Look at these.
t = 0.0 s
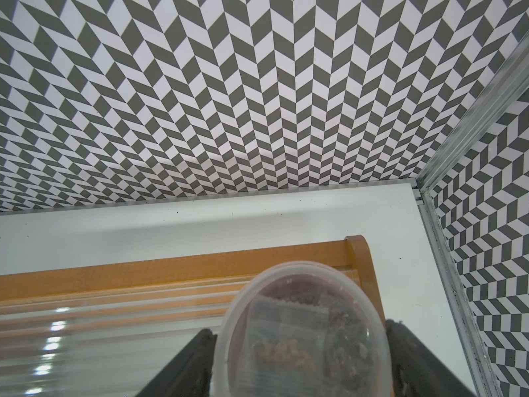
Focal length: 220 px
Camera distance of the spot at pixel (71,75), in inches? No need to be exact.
12 inches
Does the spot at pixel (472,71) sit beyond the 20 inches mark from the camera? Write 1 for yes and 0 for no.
0
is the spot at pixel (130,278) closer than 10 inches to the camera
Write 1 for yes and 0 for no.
1
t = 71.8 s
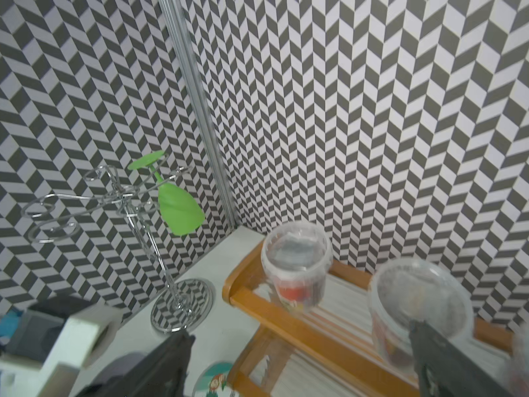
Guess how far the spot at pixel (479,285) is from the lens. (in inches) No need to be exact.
15 inches
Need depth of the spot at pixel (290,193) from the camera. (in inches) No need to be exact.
23 inches
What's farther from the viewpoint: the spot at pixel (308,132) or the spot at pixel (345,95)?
The spot at pixel (308,132)
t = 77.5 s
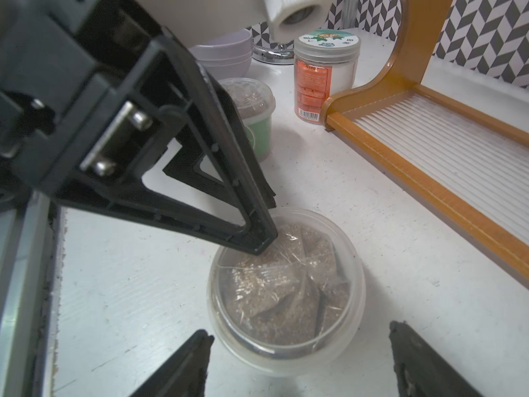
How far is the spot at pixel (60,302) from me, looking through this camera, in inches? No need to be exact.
7 inches
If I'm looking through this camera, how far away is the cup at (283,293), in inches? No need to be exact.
4 inches
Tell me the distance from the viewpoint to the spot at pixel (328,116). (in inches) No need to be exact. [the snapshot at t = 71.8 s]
17 inches
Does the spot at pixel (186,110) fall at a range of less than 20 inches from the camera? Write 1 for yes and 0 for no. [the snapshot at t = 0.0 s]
1
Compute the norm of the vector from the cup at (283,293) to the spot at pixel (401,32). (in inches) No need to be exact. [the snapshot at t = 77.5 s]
13 inches
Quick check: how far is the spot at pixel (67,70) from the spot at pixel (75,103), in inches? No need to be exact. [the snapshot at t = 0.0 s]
2 inches
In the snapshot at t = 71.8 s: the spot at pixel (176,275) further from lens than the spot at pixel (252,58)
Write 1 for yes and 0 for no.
1
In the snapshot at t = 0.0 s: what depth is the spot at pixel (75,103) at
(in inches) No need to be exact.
14 inches
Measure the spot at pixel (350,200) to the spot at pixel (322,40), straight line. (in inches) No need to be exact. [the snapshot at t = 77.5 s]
7 inches
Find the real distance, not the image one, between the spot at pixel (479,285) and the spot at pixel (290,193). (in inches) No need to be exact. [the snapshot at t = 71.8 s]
17 inches
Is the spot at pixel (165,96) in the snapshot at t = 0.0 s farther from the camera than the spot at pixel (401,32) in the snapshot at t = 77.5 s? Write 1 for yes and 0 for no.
1
